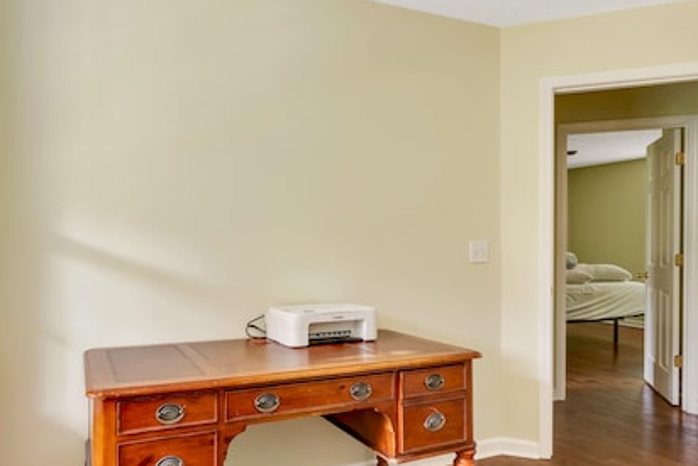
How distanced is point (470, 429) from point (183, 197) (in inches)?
57.5

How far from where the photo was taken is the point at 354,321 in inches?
89.9

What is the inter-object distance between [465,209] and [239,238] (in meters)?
1.26

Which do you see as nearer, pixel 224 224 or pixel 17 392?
pixel 17 392

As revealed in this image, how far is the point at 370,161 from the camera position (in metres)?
2.71

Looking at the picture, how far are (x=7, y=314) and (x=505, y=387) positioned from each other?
2433 millimetres

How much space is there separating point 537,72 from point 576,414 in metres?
2.22

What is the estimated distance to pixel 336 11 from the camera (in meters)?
2.64

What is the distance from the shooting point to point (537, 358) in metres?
3.00

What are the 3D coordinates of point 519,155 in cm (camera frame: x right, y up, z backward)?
(90, 41, -307)

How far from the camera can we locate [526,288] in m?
3.03

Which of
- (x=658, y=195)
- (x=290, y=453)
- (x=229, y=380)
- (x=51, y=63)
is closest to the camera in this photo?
(x=229, y=380)

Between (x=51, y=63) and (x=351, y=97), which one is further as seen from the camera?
(x=351, y=97)

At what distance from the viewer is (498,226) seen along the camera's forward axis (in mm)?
3092

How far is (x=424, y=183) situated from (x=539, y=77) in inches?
33.7

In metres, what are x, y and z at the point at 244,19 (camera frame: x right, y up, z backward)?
(-0.46, 0.93, -2.41)

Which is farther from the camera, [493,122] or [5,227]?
[493,122]

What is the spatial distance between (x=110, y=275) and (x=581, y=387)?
3.77 m

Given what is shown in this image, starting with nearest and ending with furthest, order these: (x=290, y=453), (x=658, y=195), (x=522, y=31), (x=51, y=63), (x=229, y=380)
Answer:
(x=229, y=380) < (x=51, y=63) < (x=290, y=453) < (x=522, y=31) < (x=658, y=195)

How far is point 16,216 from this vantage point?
6.41ft

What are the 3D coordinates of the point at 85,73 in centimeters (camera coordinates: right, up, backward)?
(-102, 61, -208)

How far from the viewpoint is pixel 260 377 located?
1.74 meters

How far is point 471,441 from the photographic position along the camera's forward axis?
2.13m
